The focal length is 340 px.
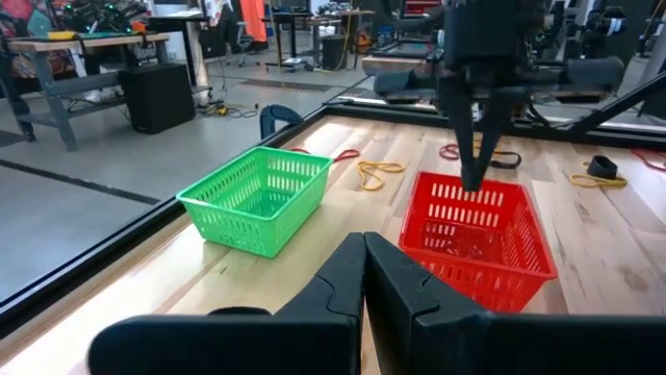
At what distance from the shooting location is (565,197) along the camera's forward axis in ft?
1.47

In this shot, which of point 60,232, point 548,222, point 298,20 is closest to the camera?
point 548,222

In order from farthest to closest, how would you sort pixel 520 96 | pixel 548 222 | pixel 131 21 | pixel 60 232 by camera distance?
pixel 131 21
pixel 60 232
pixel 548 222
pixel 520 96

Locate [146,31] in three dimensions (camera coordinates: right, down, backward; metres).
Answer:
(-1.905, -1.599, -3.367)

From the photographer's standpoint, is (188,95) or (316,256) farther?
(188,95)

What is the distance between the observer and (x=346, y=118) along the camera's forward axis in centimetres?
76.1

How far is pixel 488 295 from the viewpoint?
0.865ft

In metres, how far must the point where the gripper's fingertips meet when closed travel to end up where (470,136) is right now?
0.21

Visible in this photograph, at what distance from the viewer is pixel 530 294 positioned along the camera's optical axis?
249mm

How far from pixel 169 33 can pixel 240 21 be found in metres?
1.68

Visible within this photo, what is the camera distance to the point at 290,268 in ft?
1.06

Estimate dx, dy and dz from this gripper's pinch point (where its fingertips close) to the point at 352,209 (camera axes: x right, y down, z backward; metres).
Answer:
(0.011, 0.005, -0.310)

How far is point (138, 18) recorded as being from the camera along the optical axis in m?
3.55

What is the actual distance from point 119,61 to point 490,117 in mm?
4091

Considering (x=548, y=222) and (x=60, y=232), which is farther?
(x=60, y=232)

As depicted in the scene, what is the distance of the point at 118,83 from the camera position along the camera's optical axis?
10.494ft

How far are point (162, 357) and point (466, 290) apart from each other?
0.27m

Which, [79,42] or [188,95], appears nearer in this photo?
[79,42]

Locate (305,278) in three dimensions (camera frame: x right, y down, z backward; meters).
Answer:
(-0.027, 0.081, -0.312)

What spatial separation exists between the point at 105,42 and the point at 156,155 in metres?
1.07

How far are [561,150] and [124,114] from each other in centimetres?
432.6

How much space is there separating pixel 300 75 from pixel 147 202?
13.273 ft

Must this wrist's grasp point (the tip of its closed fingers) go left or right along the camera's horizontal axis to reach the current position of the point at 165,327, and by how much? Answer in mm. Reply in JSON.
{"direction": "left", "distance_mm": 28}

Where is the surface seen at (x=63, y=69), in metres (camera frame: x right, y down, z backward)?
(-2.449, -1.094, -3.012)

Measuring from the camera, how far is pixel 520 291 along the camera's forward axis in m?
0.25

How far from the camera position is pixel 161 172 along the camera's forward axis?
8.326 ft

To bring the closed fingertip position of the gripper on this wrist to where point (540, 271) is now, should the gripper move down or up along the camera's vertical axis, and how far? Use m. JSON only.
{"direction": "down", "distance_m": 0.042}
